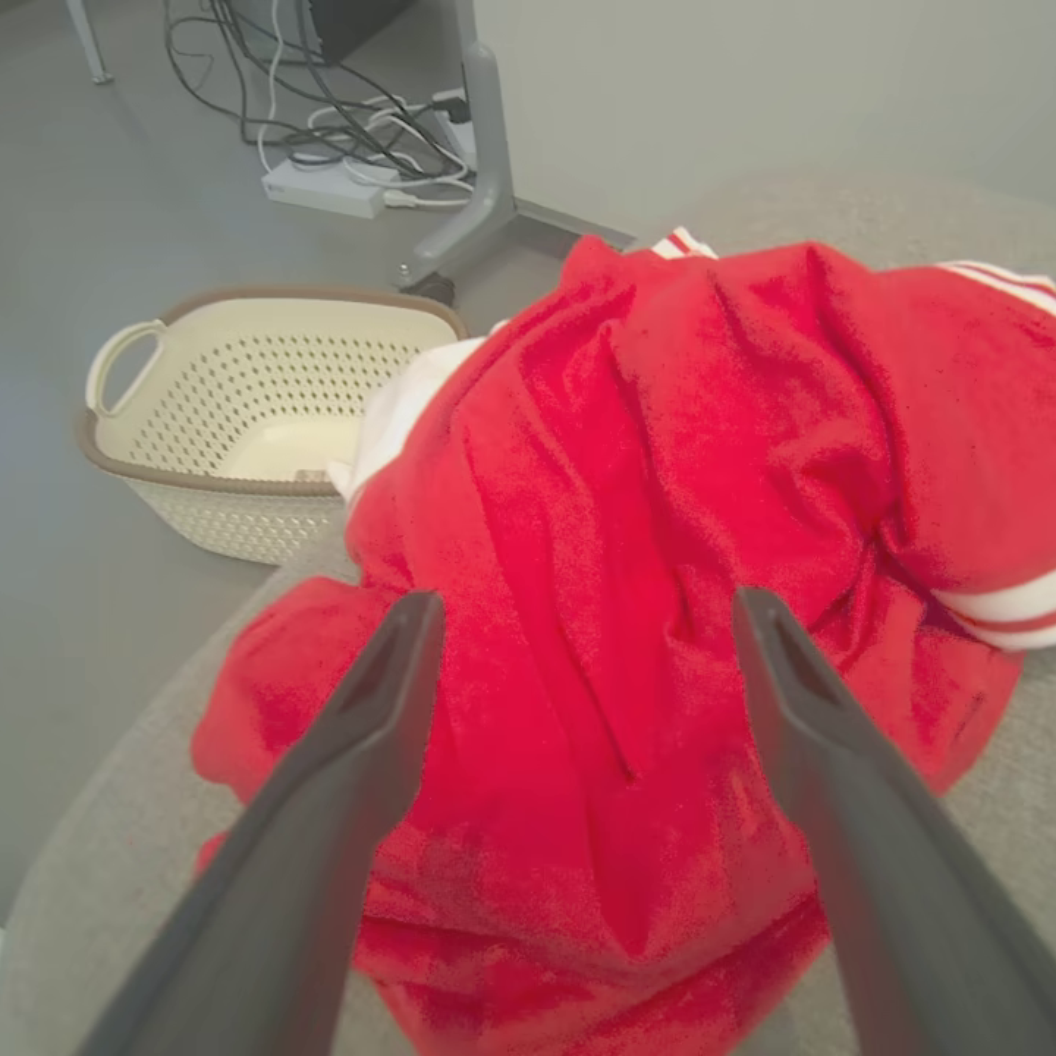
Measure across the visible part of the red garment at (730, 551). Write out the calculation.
Physical size ≈ 22.3 cm
Edges: (371, 976), (964, 276)
Size in pixels = √((964 − 371)² + (976 − 276)²) = 917 px
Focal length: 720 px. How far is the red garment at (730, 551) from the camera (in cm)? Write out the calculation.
Depth = focal length × physical size / size in pixels = 720 × 22.3 / 917 = 17.5 cm
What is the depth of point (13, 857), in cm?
49.9
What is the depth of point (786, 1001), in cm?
14.2
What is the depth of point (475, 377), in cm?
20.8
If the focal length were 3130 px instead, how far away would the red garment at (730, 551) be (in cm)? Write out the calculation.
Depth = focal length × physical size / size in pixels = 3130 × 22.3 / 917 = 76.1 cm
